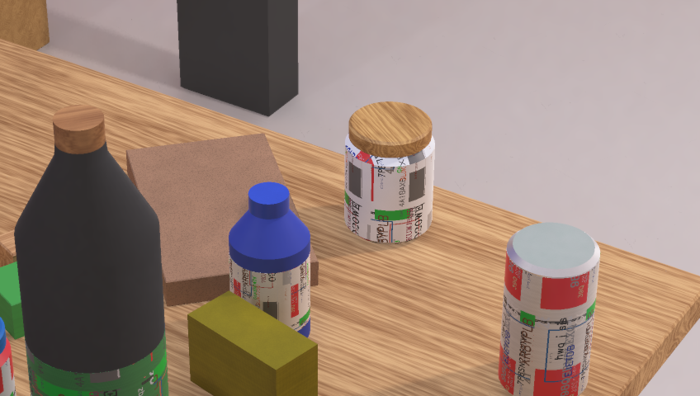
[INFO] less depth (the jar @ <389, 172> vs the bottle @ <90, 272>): The bottle
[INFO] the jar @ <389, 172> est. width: 0.2ft
